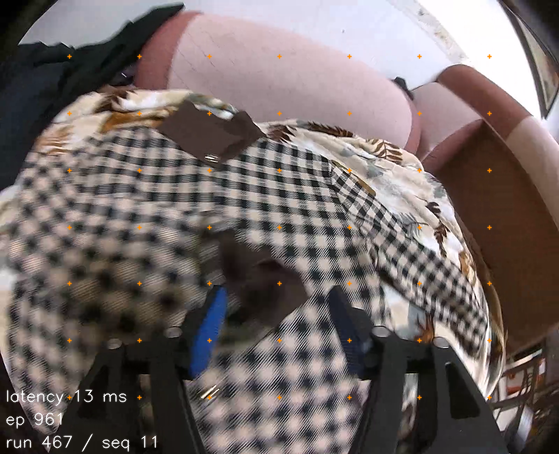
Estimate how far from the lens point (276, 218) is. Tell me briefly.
I'd say 10.1in.
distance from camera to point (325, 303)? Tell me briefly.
It's about 8.5in away.
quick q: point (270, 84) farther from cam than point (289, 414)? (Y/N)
Y.
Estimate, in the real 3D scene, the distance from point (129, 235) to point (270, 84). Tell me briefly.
That's roughly 15.1in.
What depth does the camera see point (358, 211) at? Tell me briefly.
About 12.0in from the camera.
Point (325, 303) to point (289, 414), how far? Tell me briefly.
Roughly 4.8in.
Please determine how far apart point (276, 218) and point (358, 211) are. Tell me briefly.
approx 5.2in
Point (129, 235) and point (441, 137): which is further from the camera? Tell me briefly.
Point (441, 137) sits farther back.
